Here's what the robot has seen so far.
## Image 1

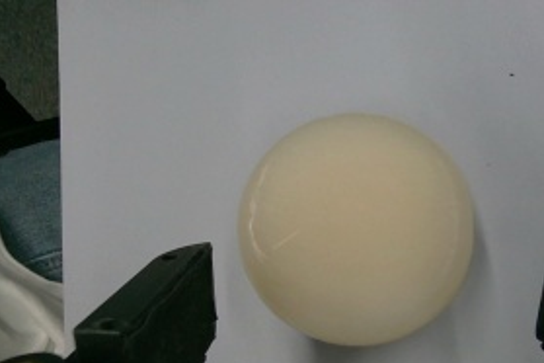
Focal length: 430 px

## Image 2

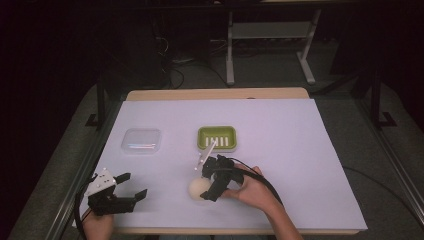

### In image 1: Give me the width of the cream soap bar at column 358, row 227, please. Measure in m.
0.06 m

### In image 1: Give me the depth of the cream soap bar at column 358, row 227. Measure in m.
0.11 m

